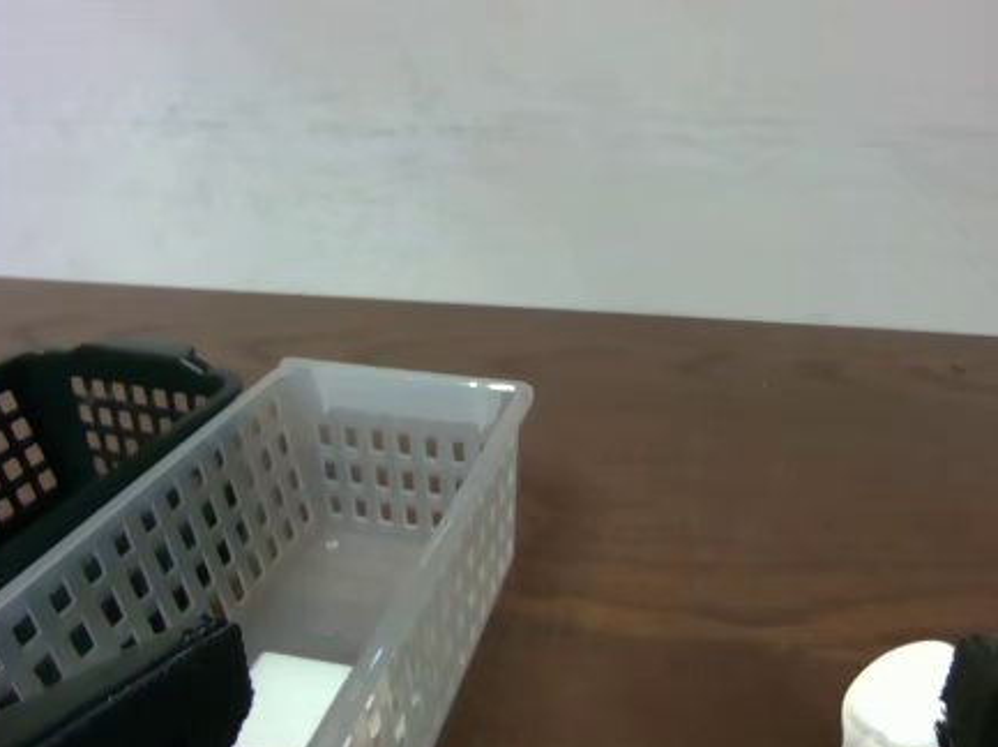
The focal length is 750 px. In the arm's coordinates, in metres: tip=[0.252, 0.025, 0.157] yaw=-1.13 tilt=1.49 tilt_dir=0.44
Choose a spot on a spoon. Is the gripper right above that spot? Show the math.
Spoon: at (890, 702)
Going straight down, the gripper lands: below the image
Offset right in the image ≈ 0.107 m
Offset up in the image ≈ 0.130 m
Image right, in the arm's axes = (cos(yaw), sin(yaw)) = (cos(-1.13), sin(-1.13)) = (0.427, -0.904)
Image up, in the arm's axes = (-sin(yaw), cos(yaw)) = (0.904, 0.427)
Move = offset right · image right + offset up · image up = 0.107 · (0.427, -0.904) + 0.130 · (0.904, 0.427) = (0.163, -0.041) m
New position = tip + move = (0.252, 0.025) + (0.163, -0.041) = (0.415, -0.016) m
Length of the move = √(0.163² + (-0.041)²) = 0.168 m
Lined up (within 0.02 m)? 0.168 ≥ 0.02, so no
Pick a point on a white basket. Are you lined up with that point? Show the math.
White basket: at (316, 519)
Going straight down, the gripper lands: below the image
Offset right in the image ≈ -0.150 m
Offset up in the image ≈ 0.241 m
Image right, in the arm's axes = (cos(yaw), sin(yaw)) = (cos(-1.13), sin(-1.13)) = (0.427, -0.904)
Image up, in the arm's axes = (-sin(yaw), cos(yaw)) = (0.904, 0.427)
Move = offset right · image right + offset up · image up = -0.150 · (0.427, -0.904) + 0.241 · (0.904, 0.427) = (0.154, 0.239) m
New position = tip + move = (0.252, 0.025) + (0.154, 0.239) = (0.406, 0.264) m
Length of the move = √(0.154² + 0.239²) = 0.284 m
Lined up (within 0.02 m)? 0.284 ≥ 0.02, so no
